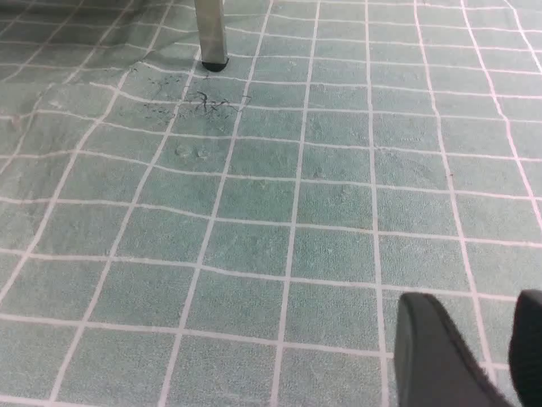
So which is further, the spot at x=151, y=317 or the spot at x=438, y=131?
=> The spot at x=438, y=131
Find the distance between the spot at x=290, y=162 and the camera. No need to be exact.
=> 0.32 m
What's the z-distance of the spot at x=416, y=320 from the camera? No need to be exact.
=> 0.10 m
Of the spot at x=291, y=293 and the spot at x=179, y=163, which has the smaller depth?
=> The spot at x=291, y=293
What's the camera depth reading for the spot at x=503, y=81? No need to be exact.
=> 0.39 m
Estimate the real-world distance between the spot at x=290, y=162 and the spot at x=291, y=293. No need to be exact.
=> 0.10 m
